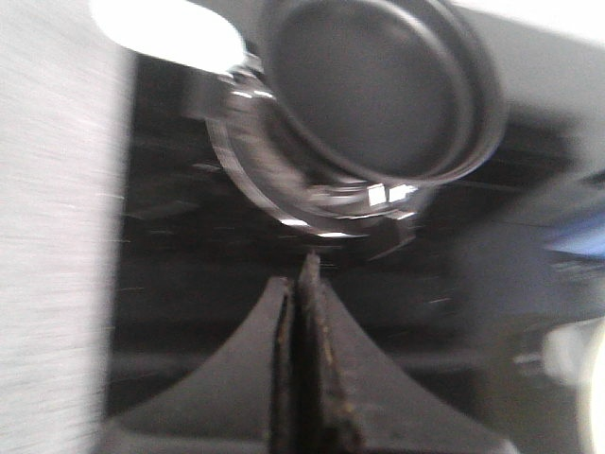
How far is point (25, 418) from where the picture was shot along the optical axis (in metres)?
0.240

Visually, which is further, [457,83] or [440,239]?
[440,239]

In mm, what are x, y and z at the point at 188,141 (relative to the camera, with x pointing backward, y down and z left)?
(-328, -46, 81)

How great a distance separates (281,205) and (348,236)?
0.053 meters

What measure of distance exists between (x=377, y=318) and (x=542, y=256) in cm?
15.6

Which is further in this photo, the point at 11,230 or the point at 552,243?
the point at 552,243

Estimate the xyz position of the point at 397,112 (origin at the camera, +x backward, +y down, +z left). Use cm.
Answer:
(-30.7, -6.2, -6.2)

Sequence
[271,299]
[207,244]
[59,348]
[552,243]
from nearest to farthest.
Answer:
1. [271,299]
2. [59,348]
3. [207,244]
4. [552,243]

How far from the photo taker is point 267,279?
0.989ft

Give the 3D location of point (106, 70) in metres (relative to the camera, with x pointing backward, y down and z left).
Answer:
(-0.336, -0.097, 0.142)

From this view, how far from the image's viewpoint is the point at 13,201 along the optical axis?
11.11 inches

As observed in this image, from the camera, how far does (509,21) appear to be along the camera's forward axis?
490 millimetres

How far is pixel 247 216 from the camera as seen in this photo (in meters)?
0.316

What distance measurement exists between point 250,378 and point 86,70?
326 mm

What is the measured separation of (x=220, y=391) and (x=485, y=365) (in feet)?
0.997

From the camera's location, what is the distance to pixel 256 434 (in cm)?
5.1

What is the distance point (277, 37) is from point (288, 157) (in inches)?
3.15

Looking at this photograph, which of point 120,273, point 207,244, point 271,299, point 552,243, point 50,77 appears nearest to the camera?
point 271,299

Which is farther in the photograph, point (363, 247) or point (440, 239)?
point (440, 239)

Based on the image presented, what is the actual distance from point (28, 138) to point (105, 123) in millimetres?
47

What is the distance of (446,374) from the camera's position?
31.1 cm

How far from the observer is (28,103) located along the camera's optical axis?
0.310 meters

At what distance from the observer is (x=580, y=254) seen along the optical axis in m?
0.382
